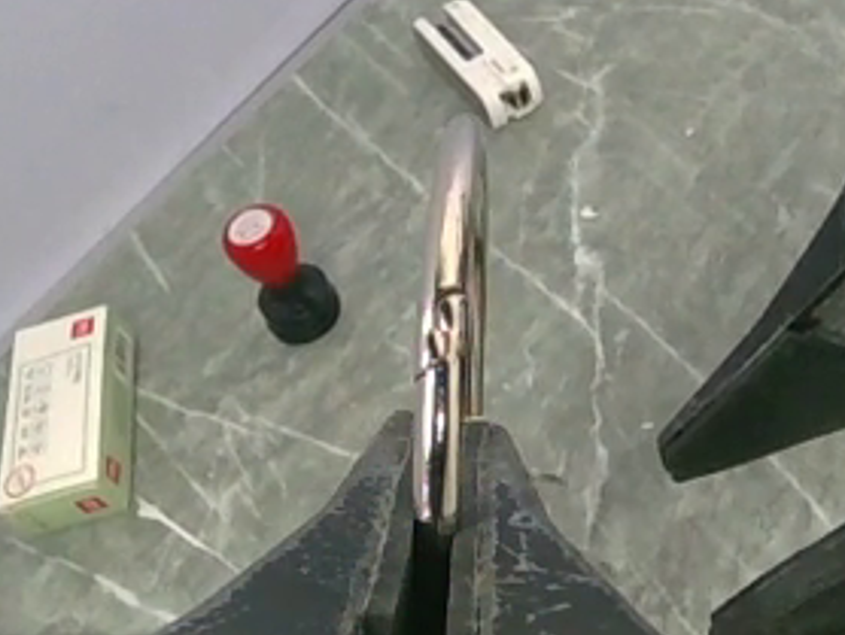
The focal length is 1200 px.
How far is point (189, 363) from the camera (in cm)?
64.9
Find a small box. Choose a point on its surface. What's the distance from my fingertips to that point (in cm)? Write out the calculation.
Where the fingertips would meet: at (514, 453), depth ≈ 14.9 cm
Small box: at (71, 372), depth ≈ 61.3 cm
Ahead = object depth - fingertip depth = 61.3 - 14.9 = 46.4 cm
Right of the fingertips ≈ -22.5 cm
Down from the fingertips ≈ 1.7 cm
Total distance = √(ahead² + right² + down²) = √(46.4² + (-22.5)² + 1.7²) = 51.6 cm
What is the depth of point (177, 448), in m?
0.612
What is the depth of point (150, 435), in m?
0.623
